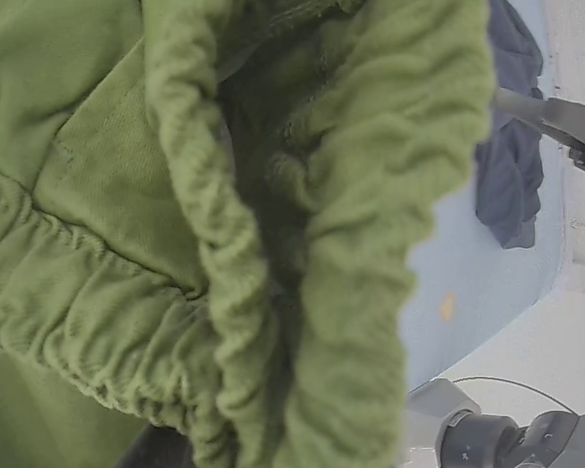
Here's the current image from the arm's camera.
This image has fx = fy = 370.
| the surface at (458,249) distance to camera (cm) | 45 |
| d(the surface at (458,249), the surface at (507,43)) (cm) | 29 |
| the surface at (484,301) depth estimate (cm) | 51 |
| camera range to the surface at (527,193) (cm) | 45 |
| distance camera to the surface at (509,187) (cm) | 44 |
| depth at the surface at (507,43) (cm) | 44 |
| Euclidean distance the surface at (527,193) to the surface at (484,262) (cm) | 11 |
